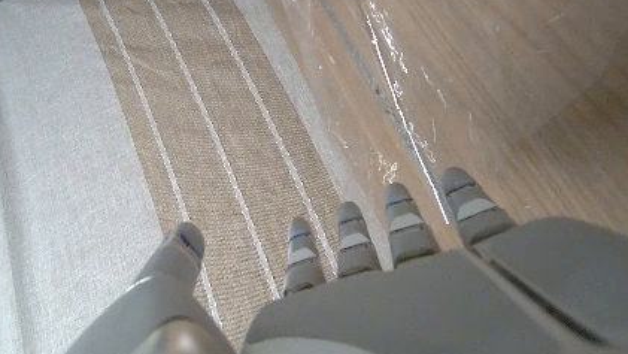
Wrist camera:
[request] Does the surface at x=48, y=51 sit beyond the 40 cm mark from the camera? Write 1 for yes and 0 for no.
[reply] 1
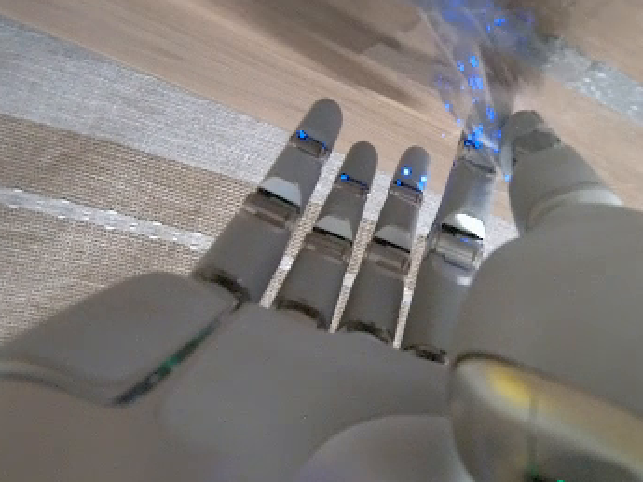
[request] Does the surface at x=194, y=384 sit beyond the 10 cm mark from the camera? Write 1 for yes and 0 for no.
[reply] 0
